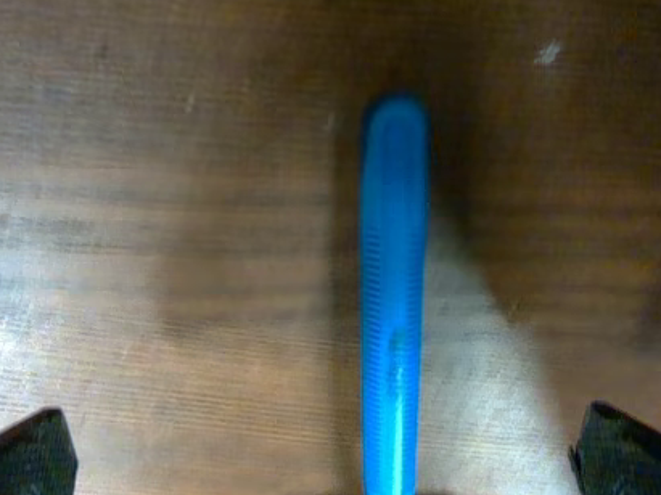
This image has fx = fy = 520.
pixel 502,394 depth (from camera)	116 mm
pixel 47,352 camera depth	112 mm
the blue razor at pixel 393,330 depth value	90 mm
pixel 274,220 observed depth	98 mm
